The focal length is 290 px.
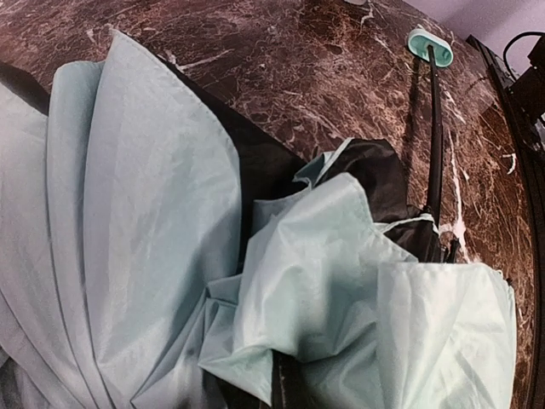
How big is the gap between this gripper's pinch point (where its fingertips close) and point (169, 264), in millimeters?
50

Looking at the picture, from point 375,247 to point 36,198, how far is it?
146 mm

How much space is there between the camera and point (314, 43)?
0.221m

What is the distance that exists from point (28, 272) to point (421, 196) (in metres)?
0.224

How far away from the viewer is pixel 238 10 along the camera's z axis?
0.221 metres

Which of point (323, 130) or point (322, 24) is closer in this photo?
point (323, 130)

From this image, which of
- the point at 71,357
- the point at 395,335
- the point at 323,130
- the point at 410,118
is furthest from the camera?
the point at 410,118

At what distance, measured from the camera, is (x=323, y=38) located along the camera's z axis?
0.750 ft

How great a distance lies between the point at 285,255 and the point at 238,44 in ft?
0.602

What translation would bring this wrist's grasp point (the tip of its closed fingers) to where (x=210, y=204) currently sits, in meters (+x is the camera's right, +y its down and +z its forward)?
(-0.022, -0.055, 0.012)

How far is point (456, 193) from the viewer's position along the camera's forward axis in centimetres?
18.6

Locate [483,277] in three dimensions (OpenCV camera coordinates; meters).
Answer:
(0.073, 0.024, 0.077)

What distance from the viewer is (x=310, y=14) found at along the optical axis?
9.70 inches

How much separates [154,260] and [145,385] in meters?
0.046

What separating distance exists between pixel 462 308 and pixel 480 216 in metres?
0.155

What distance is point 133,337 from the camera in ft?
0.293

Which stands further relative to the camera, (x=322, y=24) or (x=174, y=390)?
(x=322, y=24)

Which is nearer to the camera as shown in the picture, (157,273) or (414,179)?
(157,273)

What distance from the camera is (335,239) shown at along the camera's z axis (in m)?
0.082

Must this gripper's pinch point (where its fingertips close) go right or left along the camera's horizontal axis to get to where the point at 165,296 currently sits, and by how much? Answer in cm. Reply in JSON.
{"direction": "left", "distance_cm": 3.8}

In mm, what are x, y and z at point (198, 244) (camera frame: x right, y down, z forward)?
(-24, 14, 103)

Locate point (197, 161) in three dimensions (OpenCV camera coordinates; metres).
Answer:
(-0.024, -0.016, 0.101)

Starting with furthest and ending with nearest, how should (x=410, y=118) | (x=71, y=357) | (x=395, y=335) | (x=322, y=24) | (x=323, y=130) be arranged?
(x=322, y=24)
(x=410, y=118)
(x=323, y=130)
(x=71, y=357)
(x=395, y=335)

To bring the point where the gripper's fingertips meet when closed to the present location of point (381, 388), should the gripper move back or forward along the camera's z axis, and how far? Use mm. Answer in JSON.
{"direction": "back", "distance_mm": 28}

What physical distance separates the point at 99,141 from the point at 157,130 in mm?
24

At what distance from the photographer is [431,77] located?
25.3cm

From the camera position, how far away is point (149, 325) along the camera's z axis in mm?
92
